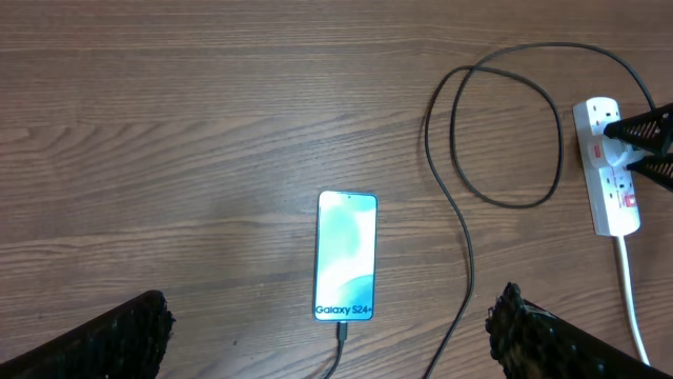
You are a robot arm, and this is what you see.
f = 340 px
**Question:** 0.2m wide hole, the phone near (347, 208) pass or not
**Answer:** Yep.

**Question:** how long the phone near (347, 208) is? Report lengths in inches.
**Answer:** 6.2in.

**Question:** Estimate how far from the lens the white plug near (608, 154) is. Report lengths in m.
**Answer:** 0.474m.

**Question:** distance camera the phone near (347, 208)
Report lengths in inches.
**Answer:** 17.0in.

